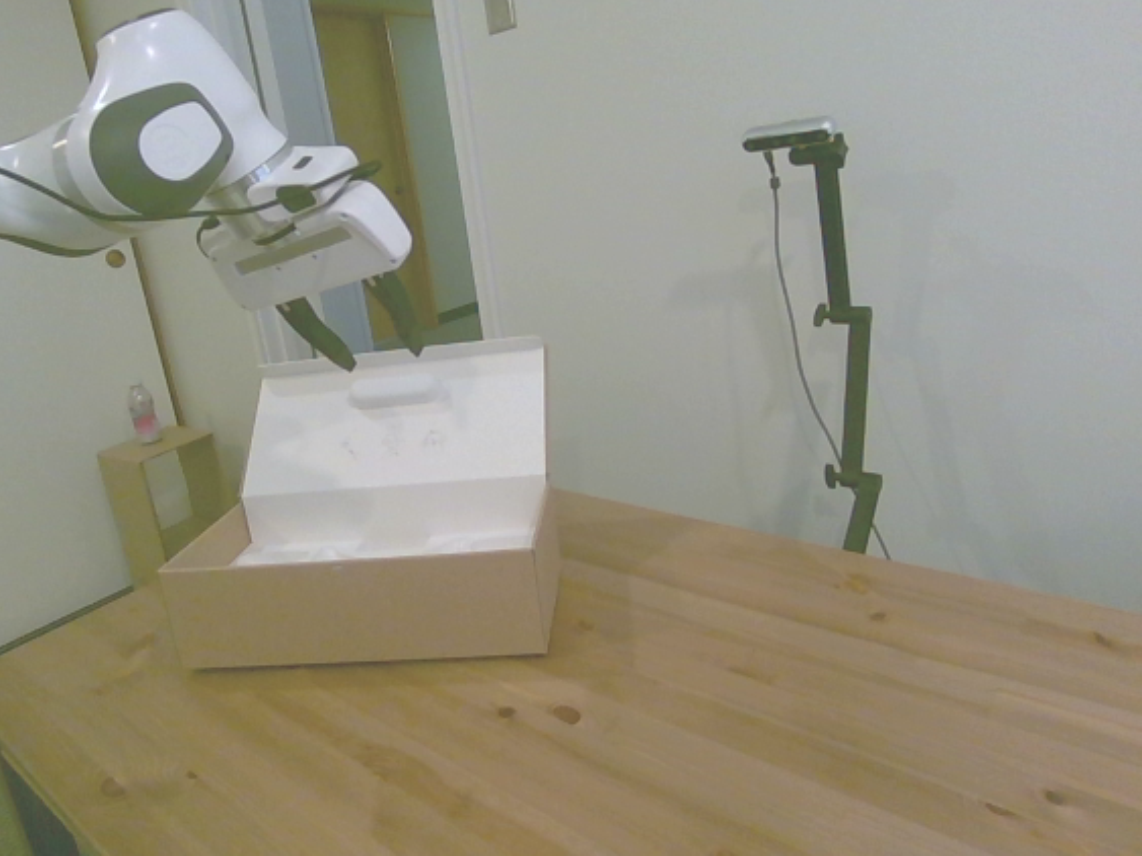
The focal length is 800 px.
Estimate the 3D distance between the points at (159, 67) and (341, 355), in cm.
30.7
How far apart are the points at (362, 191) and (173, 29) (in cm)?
17.7
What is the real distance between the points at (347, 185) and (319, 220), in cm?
3.7
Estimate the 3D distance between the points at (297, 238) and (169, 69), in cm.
16.3
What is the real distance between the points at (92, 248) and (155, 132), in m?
0.135
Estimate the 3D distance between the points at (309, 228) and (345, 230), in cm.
3.3
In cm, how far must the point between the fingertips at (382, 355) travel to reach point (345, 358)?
4.1
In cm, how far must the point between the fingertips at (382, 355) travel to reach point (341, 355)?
4.3
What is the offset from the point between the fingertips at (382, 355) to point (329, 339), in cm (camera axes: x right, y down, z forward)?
-5.1, -1.6, -0.3
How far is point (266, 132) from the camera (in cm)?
65.4
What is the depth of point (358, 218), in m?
0.654
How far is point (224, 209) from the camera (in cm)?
66.0
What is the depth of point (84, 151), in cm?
54.3
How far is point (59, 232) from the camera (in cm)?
60.7
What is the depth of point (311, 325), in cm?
77.3
